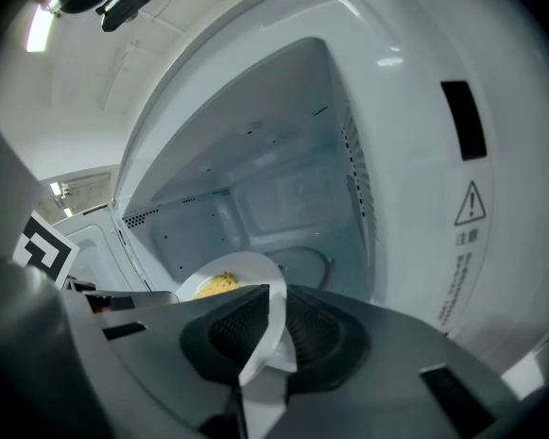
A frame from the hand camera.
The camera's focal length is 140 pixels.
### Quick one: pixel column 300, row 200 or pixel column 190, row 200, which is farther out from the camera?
pixel column 300, row 200

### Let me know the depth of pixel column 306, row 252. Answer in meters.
0.272 m

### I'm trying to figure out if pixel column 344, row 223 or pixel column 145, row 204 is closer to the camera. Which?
pixel column 145, row 204

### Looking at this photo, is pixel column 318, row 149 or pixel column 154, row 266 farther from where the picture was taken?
pixel column 318, row 149

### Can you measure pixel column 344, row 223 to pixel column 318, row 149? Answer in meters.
0.167 m

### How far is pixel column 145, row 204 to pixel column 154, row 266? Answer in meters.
0.106 m

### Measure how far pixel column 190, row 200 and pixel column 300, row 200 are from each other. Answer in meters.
0.248 m

